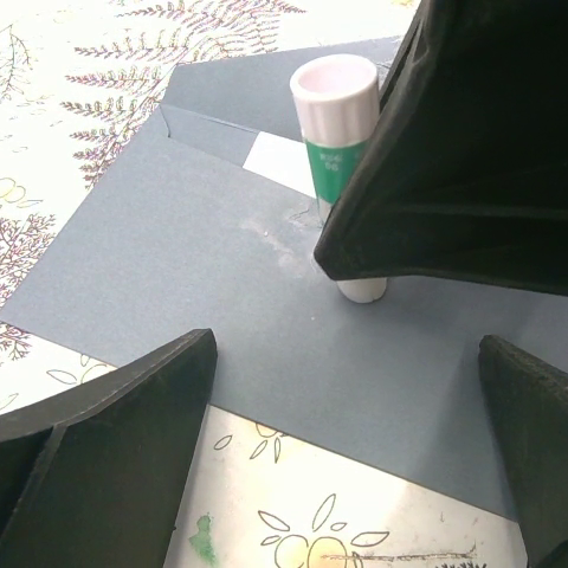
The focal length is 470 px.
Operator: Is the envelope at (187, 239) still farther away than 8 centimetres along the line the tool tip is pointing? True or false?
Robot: false
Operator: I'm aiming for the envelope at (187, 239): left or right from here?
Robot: left
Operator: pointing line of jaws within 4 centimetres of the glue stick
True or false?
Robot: false
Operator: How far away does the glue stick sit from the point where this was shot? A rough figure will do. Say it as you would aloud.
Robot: ten centimetres
